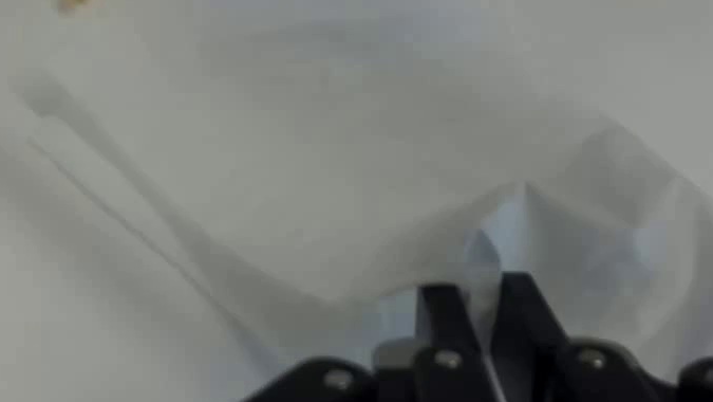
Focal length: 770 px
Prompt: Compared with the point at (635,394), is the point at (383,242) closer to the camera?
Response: no

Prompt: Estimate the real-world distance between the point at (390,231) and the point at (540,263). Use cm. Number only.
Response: 3.8

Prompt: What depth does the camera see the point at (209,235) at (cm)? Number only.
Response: 19.3

